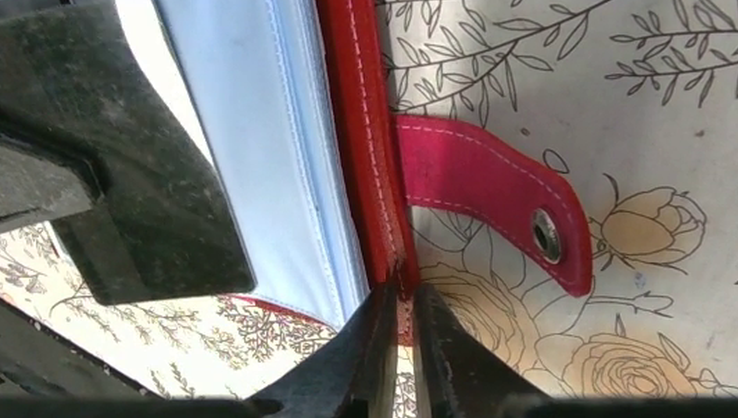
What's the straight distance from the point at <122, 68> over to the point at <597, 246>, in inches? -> 4.8 in.
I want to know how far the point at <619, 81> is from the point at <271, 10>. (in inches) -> 2.8 in.
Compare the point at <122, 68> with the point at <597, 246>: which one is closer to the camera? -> The point at <597, 246>.
